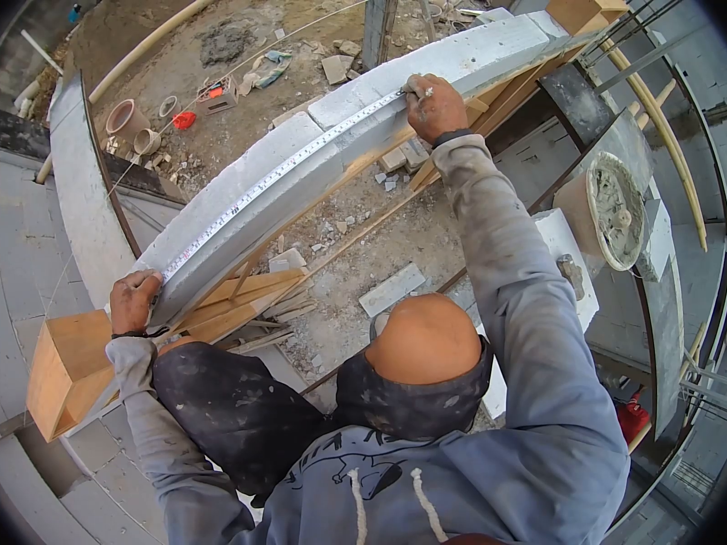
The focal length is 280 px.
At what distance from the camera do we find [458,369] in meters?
0.23

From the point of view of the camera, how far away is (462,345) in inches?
9.33

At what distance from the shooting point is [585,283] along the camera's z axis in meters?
0.54

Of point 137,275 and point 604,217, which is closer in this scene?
point 137,275

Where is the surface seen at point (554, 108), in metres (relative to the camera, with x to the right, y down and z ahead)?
(0.737, -0.617, 0.741)

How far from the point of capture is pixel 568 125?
73.5cm

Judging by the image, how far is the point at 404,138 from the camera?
0.48 metres

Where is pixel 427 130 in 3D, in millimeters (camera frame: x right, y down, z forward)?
(83, -182, 322)

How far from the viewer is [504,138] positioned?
1.77m

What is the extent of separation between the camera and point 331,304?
2.63 meters

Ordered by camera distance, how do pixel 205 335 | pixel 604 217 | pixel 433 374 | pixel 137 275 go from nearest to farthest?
1. pixel 433 374
2. pixel 137 275
3. pixel 604 217
4. pixel 205 335

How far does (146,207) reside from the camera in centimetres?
171.9

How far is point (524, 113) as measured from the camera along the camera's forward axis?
4.443 ft

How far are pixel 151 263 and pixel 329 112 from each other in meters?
0.36

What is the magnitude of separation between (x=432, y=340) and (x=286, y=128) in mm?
340

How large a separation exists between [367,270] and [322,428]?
2212mm

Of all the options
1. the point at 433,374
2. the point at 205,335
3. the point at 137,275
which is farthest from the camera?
the point at 205,335

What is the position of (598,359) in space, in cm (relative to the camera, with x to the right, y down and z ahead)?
(258.0, 96.9, 214.4)

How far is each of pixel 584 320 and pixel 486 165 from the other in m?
0.54

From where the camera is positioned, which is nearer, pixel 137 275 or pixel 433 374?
pixel 433 374

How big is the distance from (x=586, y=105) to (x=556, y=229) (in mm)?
733

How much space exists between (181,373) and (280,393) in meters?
0.15
